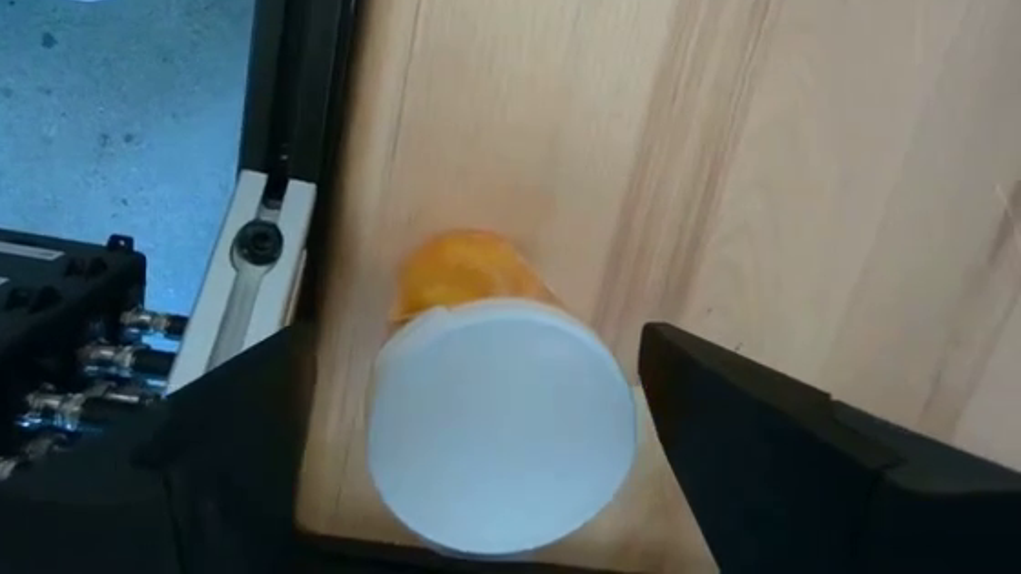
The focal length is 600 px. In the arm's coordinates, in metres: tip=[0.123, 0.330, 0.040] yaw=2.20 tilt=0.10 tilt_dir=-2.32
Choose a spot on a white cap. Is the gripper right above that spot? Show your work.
White cap: pixel (504, 409)
Going straight down, the gripper lands at: (493, 343)
Offset right in the picture: about 0.001 m
Offset up in the picture: about -0.003 m
Picture right, in the arm's axes = (cos(yaw), sin(yaw)) = (cos(2.20), sin(2.20)) = (-0.589, 0.808)
Picture up, in the arm's axes = (-sin(yaw), cos(yaw)) = (-0.808, -0.589)
Move = offset right * picture right + offset up * picture up = 0.001 * (-0.589, 0.808) + (-0.003) * (-0.808, -0.589) = (0.002, 0.003) m
Target = tip + move = (0.123, 0.330) + (0.002, 0.003) = (0.125, 0.333) m
Distance to move = sqrt(0.002^2 + 0.003^2) = 0.004 m
Lined up (within 0.02 m)? 0.004 < 0.02, so yes
